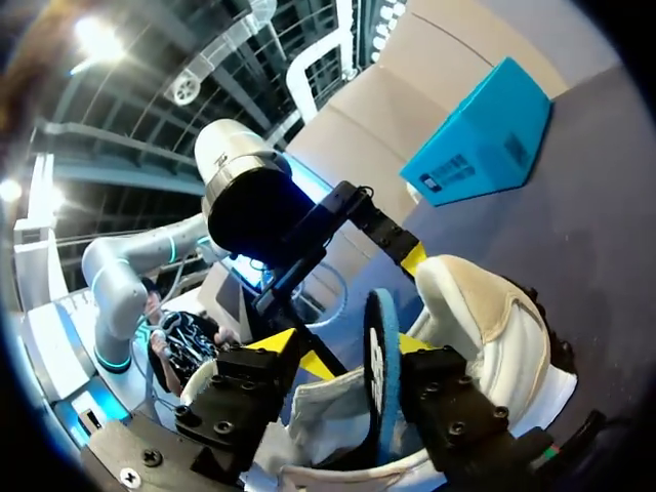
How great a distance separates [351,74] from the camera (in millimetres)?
4537

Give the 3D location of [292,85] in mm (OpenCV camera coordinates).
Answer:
(-1154, -3839, 3788)

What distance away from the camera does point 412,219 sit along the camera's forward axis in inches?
27.65

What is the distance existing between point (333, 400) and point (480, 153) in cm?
35.5

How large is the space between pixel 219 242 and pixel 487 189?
39.8cm

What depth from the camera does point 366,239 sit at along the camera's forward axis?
2004 mm

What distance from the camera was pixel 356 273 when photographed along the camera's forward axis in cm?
209.0

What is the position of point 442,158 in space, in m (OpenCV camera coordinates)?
(0.186, -0.176, 0.347)

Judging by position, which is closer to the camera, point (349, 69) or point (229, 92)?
point (229, 92)

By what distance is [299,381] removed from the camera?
0.457 metres

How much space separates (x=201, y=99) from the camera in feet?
9.731

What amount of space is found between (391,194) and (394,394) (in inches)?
77.46

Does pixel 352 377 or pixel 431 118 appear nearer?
pixel 352 377

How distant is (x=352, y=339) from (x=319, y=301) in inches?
72.44

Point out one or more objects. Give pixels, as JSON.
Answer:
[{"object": "insole", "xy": [381, 359]}]

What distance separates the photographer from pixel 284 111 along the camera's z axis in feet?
15.935

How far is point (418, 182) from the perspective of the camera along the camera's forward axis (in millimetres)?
523

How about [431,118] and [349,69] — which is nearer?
[431,118]
